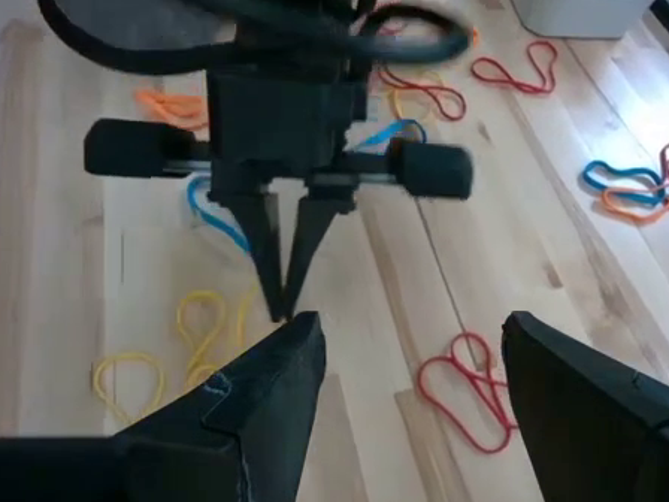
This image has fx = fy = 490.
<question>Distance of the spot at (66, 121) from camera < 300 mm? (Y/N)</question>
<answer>N</answer>
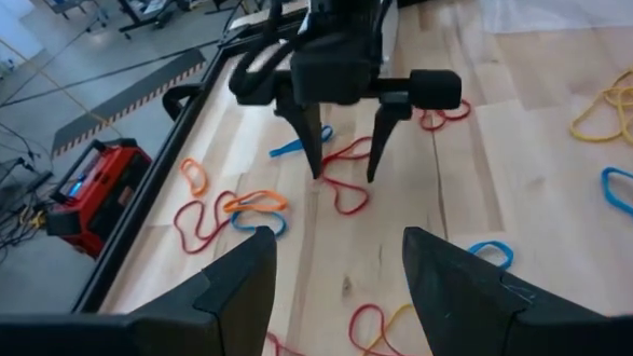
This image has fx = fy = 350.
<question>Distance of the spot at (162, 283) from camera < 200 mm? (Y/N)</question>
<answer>N</answer>
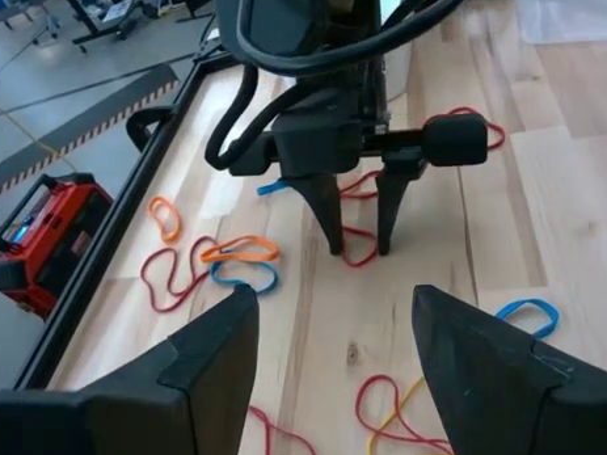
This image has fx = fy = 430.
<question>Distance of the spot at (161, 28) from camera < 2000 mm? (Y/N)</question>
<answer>N</answer>
